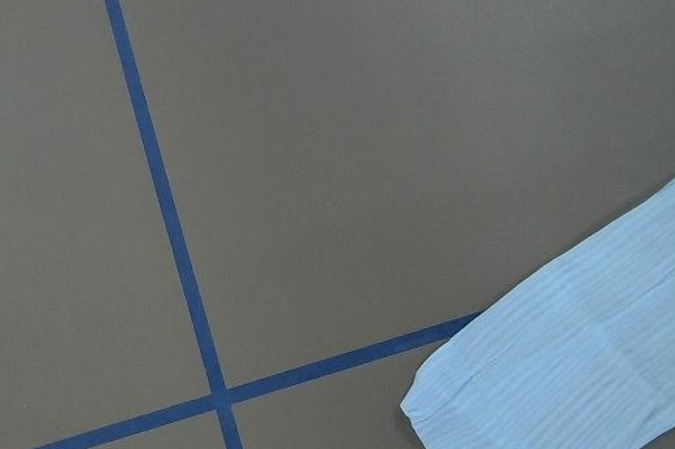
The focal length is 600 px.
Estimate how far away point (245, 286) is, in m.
0.399
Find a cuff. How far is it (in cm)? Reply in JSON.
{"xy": [543, 426], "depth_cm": 37.4}
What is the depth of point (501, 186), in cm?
40.3
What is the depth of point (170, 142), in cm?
41.7
